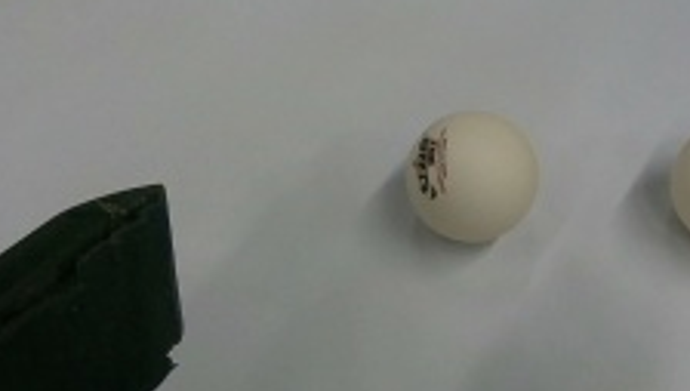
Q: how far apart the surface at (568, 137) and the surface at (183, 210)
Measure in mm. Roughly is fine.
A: 134 mm.
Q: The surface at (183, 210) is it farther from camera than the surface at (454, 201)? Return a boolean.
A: True
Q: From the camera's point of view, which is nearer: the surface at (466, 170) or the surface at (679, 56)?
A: The surface at (466, 170).
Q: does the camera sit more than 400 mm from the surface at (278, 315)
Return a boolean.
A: False
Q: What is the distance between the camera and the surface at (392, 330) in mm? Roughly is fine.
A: 200 mm.
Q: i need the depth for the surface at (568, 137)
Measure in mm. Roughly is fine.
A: 229 mm.
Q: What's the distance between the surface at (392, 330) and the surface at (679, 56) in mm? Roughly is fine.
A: 155 mm.
